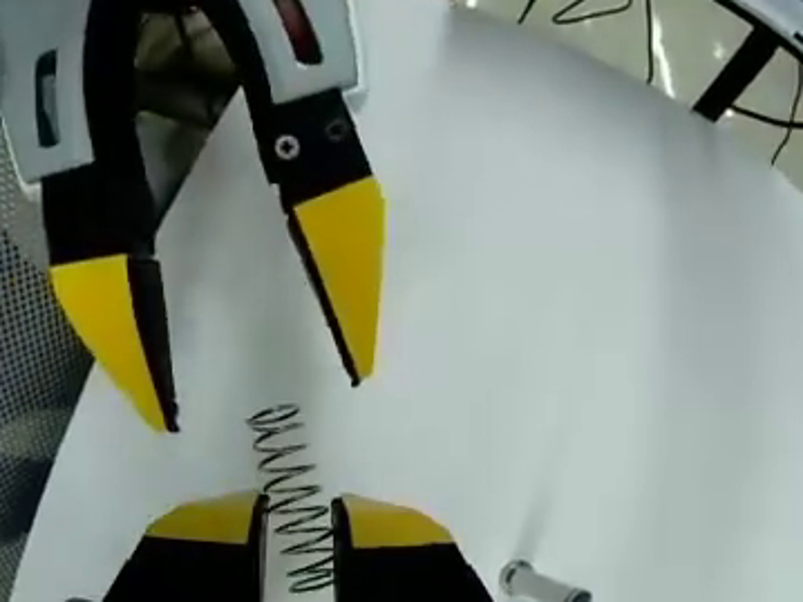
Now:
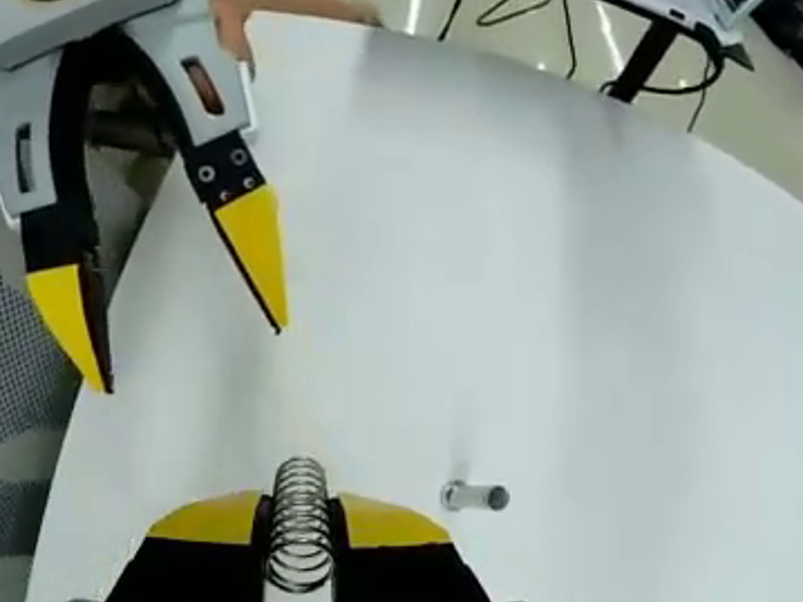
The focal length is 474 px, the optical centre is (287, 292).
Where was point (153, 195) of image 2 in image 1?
[184, 175]
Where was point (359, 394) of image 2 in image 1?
[424, 451]
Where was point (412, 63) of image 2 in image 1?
[504, 51]
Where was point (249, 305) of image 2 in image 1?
[298, 325]
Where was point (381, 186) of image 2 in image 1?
[468, 191]
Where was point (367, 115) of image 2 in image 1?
[454, 102]
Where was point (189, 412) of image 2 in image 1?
[210, 454]
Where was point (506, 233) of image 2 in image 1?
[605, 264]
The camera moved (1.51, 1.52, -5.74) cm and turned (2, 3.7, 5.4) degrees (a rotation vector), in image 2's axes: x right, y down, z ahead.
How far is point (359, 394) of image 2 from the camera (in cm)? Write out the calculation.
In image 1: (424, 451)
Lens distortion: too large to triangulate
Depth by eye ~ 25.1 cm
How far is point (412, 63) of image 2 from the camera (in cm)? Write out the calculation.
In image 1: (504, 51)
Lens distortion: too large to triangulate
Depth by eye ~ 35.4 cm
